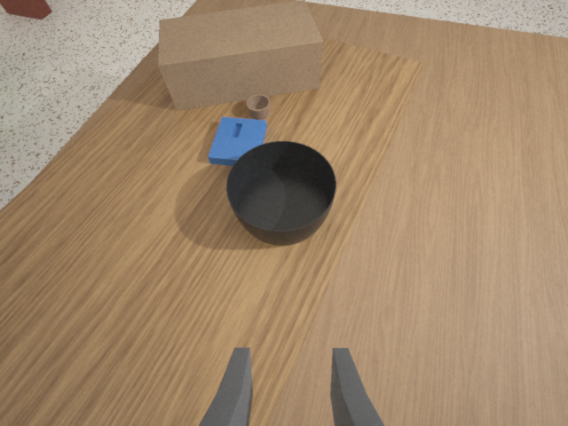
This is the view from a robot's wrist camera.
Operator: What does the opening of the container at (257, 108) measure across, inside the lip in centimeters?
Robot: roughly 3.0 cm
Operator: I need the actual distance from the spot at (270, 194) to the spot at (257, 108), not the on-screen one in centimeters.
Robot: roughly 16.2 cm
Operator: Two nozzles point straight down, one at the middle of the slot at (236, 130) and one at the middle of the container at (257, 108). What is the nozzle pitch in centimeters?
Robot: roughly 5.7 cm
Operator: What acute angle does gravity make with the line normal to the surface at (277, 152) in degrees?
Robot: roughly 86°
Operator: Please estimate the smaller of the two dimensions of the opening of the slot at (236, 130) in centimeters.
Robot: roughly 1.0 cm
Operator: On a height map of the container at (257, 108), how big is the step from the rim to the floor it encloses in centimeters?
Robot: roughly 1.6 cm
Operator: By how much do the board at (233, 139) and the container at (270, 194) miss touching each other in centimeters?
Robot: roughly 1.4 cm
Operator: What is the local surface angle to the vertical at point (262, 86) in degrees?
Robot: roughly 0°
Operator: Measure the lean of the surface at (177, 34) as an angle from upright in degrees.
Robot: roughly 90°
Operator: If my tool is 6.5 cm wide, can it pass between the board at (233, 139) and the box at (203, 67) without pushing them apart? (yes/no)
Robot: no
